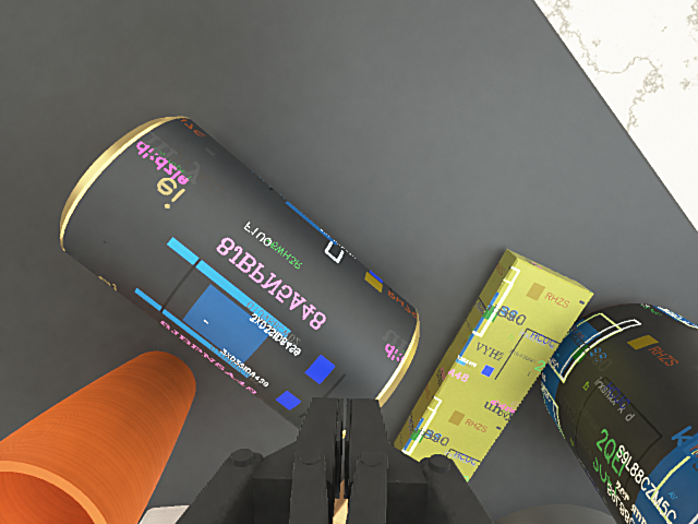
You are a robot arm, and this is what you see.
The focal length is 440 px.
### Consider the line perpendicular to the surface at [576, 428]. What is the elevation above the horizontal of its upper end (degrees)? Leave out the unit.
0

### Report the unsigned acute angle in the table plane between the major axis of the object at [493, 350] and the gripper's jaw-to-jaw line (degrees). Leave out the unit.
66

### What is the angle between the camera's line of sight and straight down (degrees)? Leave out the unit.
16

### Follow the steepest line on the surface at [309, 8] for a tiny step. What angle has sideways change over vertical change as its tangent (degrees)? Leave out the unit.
90

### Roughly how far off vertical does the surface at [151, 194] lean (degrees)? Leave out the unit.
65

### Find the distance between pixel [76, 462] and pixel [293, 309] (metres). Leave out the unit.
0.083

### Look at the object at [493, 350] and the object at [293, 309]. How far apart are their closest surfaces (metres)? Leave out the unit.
0.028

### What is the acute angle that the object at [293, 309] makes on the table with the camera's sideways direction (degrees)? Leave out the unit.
40

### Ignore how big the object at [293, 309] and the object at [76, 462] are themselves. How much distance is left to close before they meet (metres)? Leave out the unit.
0.034

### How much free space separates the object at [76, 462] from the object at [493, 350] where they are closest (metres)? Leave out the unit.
0.102

